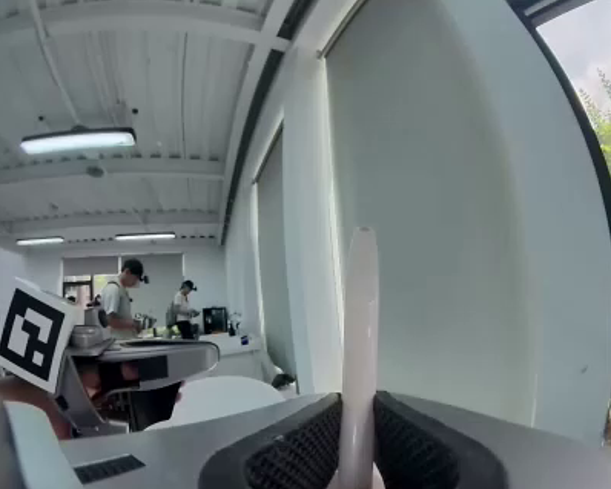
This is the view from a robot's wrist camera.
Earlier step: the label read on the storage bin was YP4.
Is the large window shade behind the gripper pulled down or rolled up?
Pulled down

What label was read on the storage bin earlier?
YP4

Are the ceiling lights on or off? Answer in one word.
On

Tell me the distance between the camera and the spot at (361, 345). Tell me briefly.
Close to 9.9 cm.

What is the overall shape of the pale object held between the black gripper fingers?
Long and narrow with a rounded tip

